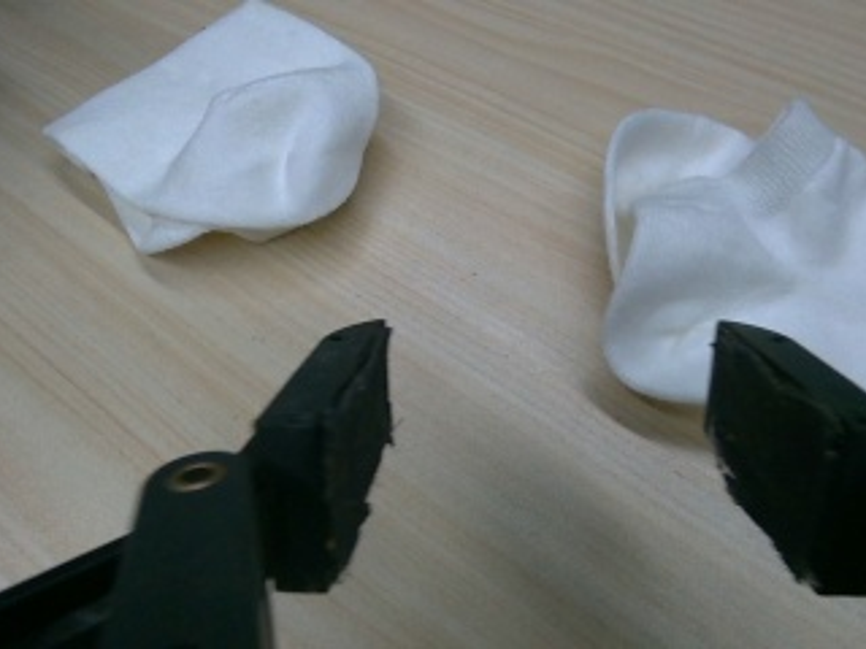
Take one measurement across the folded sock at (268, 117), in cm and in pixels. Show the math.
Actual span ≈ 8.4 cm
Edges: (117, 213), (362, 59)
Span in pixels = √((362 − 117)² + (213 − 59)²) = 289 px
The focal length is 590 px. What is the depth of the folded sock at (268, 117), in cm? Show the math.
Distance = focal length × actual span ÷ span in pixels = 590 × 8.4 ÷ 289 = 17.1 cm
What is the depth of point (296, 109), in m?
0.16
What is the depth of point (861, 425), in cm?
6.6
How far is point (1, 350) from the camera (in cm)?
15.0
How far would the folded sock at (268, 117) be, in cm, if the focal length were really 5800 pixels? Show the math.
Distance = focal length × actual span ÷ span in pixels = 5800 × 8.4 ÷ 289 = 168.6 cm
